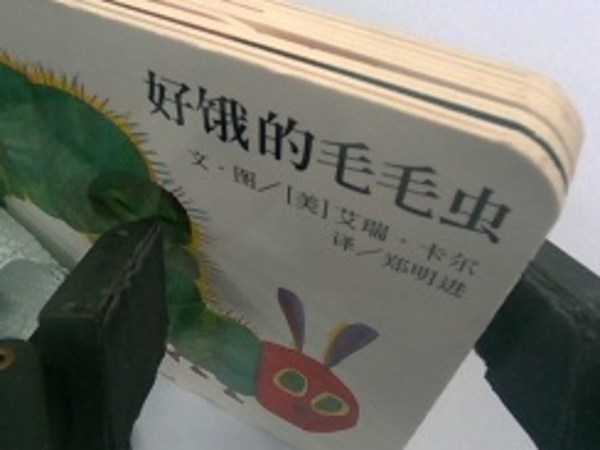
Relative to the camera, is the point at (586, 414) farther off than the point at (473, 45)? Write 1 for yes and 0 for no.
0
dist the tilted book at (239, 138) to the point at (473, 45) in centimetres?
approx. 24.5 cm
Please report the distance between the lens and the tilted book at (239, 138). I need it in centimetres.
approx. 6.5 cm
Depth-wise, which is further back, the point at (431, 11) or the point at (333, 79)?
the point at (431, 11)
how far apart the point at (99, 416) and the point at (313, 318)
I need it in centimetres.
approx. 3.6 cm
